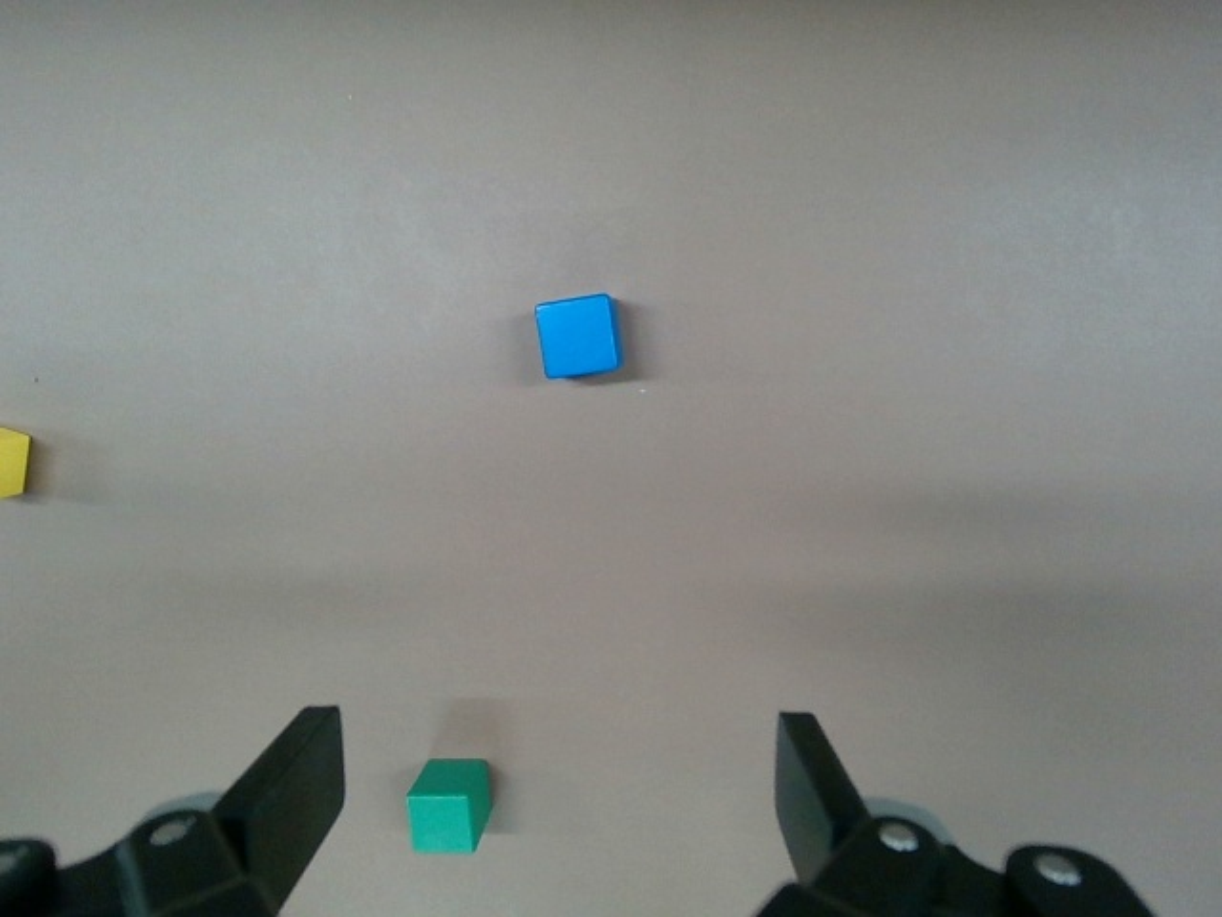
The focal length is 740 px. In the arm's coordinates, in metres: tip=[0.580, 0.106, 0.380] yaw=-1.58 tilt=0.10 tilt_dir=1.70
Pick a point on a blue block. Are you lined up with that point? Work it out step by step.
Blue block: at (579, 329)
Going straight down, the gripper lands at: (650, 474)
Error right in the picture ≈ -0.045 m
Error up in the picture ≈ 0.104 m
Picture right, in the arm's axes = (cos(yaw), sin(yaw)) = (cos(-1.58), sin(-1.58)) = (-0.009, -1.000)
Picture up, in the arm's axes = (-sin(yaw), cos(yaw)) = (1.000, -0.009)
Move = error right × picture right + error up × picture up = -0.045 × (-0.009, -1.000) + 0.104 × (1.000, -0.009) = (0.104, 0.044) m
New position = tip + move = (0.580, 0.106) + (0.104, 0.044) = (0.684, 0.150) m
Length of the move = √(0.104² + 0.044²) = 0.113 m
Lined up (within 0.02 m)? 0.113 ≥ 0.02, so no
